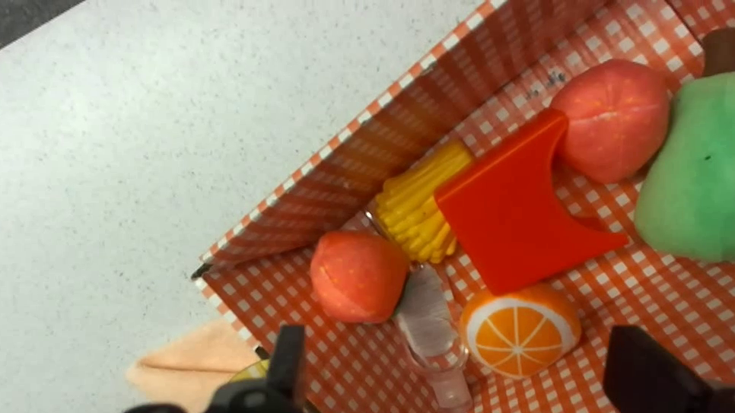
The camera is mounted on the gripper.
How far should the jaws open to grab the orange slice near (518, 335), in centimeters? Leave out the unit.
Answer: 5.9
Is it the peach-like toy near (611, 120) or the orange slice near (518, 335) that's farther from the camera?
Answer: orange slice
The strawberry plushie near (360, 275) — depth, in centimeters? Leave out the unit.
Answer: 27.0
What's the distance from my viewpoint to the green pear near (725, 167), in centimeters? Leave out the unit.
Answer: 22.3
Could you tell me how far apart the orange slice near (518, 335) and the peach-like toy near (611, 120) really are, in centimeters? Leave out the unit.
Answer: 11.0
